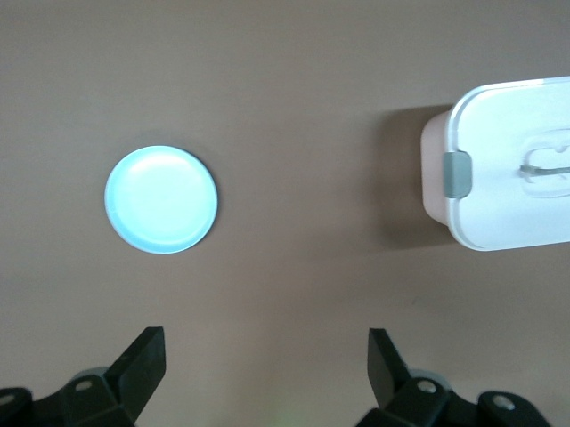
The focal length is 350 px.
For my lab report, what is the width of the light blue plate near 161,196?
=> 186 mm
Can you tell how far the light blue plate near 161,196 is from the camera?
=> 595 mm
